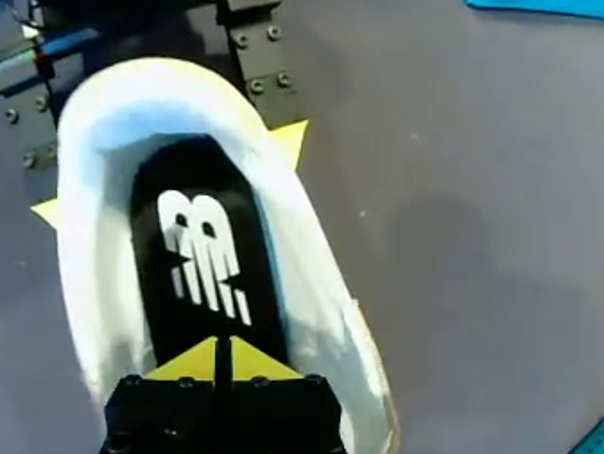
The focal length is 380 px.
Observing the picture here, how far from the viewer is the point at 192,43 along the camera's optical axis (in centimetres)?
19.3

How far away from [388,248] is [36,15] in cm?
21.1

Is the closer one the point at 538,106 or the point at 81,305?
the point at 81,305

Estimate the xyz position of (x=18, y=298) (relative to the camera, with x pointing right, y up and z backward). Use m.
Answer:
(-0.153, -0.043, -0.162)

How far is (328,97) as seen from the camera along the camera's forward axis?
0.21 meters

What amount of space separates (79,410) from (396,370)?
0.599 feet

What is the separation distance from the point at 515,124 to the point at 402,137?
0.10m

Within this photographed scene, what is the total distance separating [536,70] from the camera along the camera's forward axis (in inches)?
10.07

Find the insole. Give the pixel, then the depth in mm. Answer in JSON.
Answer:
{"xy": [198, 244], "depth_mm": 147}

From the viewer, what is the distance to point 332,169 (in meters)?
0.21

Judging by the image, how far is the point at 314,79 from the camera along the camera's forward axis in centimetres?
20.8

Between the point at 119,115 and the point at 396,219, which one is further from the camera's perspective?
the point at 396,219

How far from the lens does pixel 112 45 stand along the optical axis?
0.596 ft

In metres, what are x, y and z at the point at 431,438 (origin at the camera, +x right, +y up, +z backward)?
(0.092, -0.138, -0.213)

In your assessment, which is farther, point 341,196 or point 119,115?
point 341,196

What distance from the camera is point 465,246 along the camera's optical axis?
0.733ft

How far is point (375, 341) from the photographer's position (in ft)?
0.68

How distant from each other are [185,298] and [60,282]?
0.08 metres
